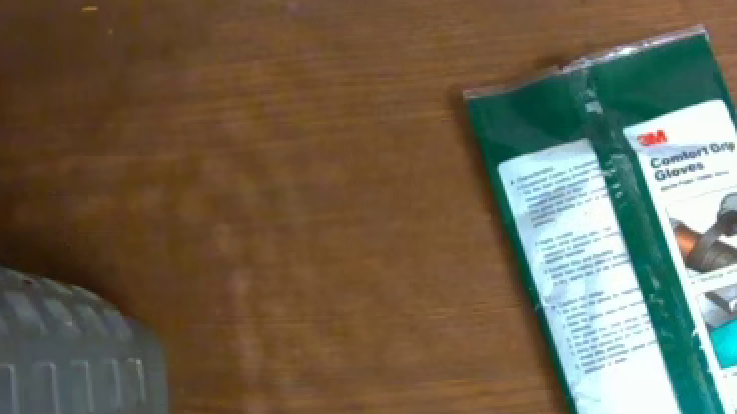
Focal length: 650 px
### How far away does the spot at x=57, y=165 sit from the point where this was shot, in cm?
41.7 centimeters

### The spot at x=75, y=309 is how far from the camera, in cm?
30.7 centimeters

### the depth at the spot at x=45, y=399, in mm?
257 millimeters

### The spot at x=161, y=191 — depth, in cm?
39.9 centimeters

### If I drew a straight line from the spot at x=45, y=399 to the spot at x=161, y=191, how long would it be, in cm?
16.3 centimeters

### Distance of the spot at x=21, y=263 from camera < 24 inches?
yes

